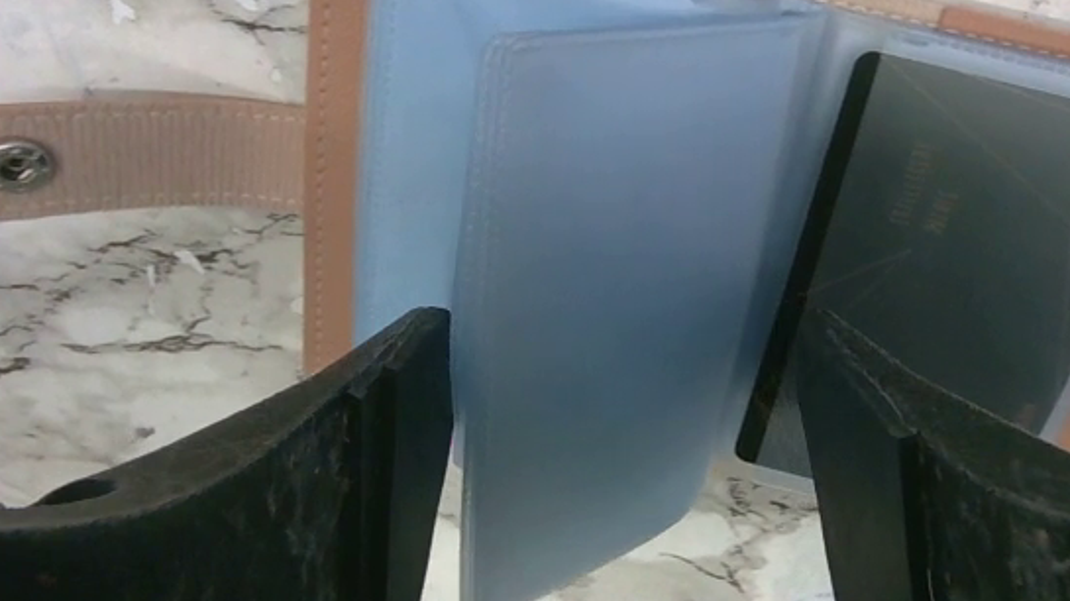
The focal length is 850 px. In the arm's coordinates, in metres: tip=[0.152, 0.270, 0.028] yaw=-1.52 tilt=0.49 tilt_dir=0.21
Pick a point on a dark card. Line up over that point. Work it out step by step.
Dark card: pixel (994, 181)
Spot straight below the gripper: (625, 328)
Error right in the image ≈ 0.062 m
Error up in the image ≈ 0.024 m
Image right, in the arm's axes = (cos(yaw), sin(yaw)) = (cos(-1.52), sin(-1.52)) = (0.051, -0.999)
Image up, in the arm's axes = (-sin(yaw), cos(yaw)) = (0.999, 0.051)
Move = error right * image right + error up * image up = 0.062 * (0.051, -0.999) + 0.024 * (0.999, 0.051) = (0.027, -0.061) m
Target = tip + move = (0.152, 0.270) + (0.027, -0.061) = (0.179, 0.209) m
Length of the move = sqrt(0.027^2 + (-0.061)^2) = 0.067 m
Already lined up (within 0.02 m)? 0.067 >= 0.02, so no
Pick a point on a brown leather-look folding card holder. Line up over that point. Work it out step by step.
Brown leather-look folding card holder: pixel (599, 97)
Spot straight below the gripper: (625, 328)
Error right in the image ≈ -0.003 m
Error up in the image ≈ 0.042 m
Image right, in the arm's axes = (cos(yaw), sin(yaw)) = (cos(-1.52), sin(-1.52)) = (0.051, -0.999)
Image up, in the arm's axes = (-sin(yaw), cos(yaw)) = (0.999, 0.051)
Move = error right * image right + error up * image up = -0.003 * (0.051, -0.999) + 0.042 * (0.999, 0.051) = (0.042, 0.005) m
Target = tip + move = (0.152, 0.270) + (0.042, 0.005) = (0.194, 0.275) m
Length of the move = sqrt(0.042^2 + 0.005^2) = 0.042 m
Already lined up (within 0.02 m)? 0.042 >= 0.02, so no
